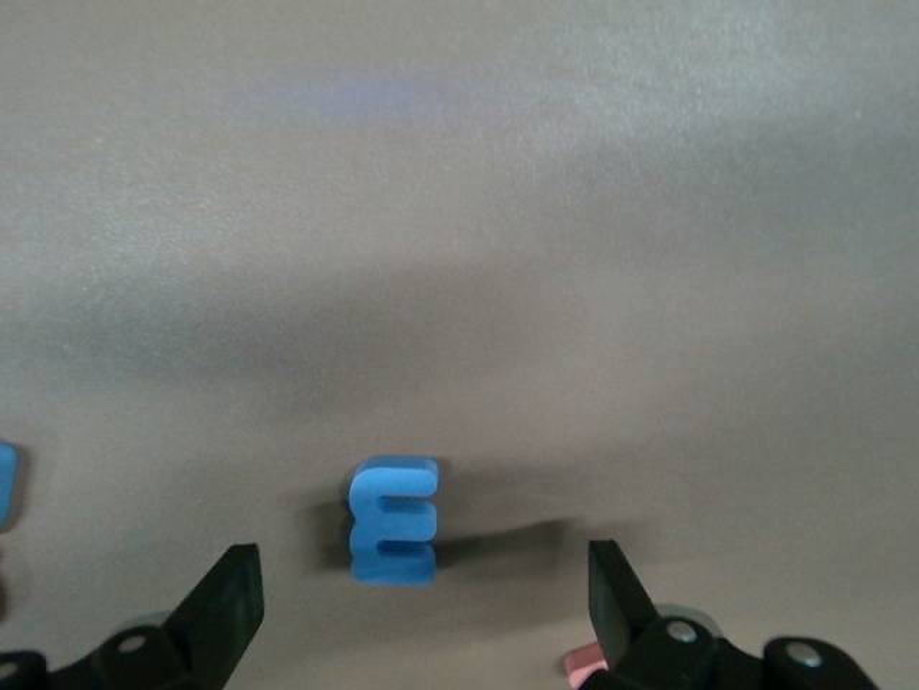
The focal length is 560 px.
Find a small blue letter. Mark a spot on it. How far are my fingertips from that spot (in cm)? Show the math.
Where the fingertips would meet: at (425, 549), depth ≈ 16.4 cm
Small blue letter: at (394, 531), depth ≈ 15.5 cm
Ahead = object depth − fingertip depth = 15.5 − 16.4 = -0.9 cm
Right of the fingertips ≈ -0.8 cm
Down from the fingertips ≈ -0.9 cm
Distance = √(ahead² + right² + down²) = √((-0.9)² + (-0.8)² + (-0.9)²) = 1.5 cm
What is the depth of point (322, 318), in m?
0.148
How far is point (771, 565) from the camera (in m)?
0.164
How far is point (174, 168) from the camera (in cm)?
14.0
